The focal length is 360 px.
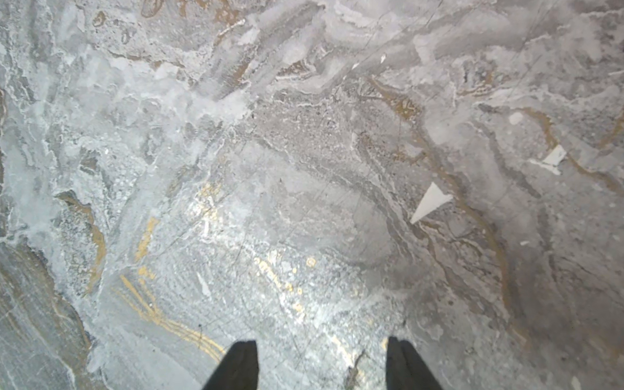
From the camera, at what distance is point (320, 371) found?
168 millimetres

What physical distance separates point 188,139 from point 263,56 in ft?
0.178

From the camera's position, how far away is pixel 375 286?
0.159 metres

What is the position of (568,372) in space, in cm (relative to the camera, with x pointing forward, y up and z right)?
(14.1, -6.3, 9.9)

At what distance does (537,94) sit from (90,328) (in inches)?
9.45

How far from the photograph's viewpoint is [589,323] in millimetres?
138

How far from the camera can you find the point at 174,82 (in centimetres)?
18.3

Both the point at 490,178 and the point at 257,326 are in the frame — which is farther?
the point at 257,326

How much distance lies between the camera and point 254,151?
17.2 cm

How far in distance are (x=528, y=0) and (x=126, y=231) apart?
215 mm

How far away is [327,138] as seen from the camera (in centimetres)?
16.3

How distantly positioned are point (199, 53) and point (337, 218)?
0.342 ft

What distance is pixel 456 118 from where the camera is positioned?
14.7 centimetres

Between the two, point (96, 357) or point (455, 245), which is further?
point (96, 357)

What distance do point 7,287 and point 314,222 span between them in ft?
0.603

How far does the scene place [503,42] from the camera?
14.1 centimetres

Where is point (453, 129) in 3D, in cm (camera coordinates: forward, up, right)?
(14.8, 2.6, 6.1)

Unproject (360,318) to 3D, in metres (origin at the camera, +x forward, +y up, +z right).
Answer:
(0.162, -0.050, 0.022)

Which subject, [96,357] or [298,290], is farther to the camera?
[96,357]

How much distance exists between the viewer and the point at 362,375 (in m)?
0.162

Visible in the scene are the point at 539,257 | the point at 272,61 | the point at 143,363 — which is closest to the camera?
the point at 539,257

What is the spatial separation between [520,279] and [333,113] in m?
0.101

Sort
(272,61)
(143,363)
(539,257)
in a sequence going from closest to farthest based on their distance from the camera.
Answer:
(539,257) < (272,61) < (143,363)
